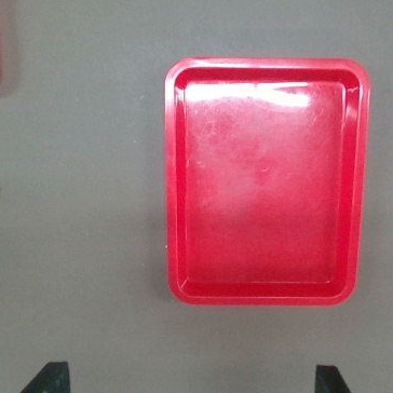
The forward distance from the fingertips along the approach axis to the red tray at (264, 182) is 43.1 cm.
To be in line with the red tray at (264, 182), the fingertips should slide 7.1 cm right.
According to the wrist camera, the red tray at (264, 182) sits relative to the claw's center line at 6.5 cm up.
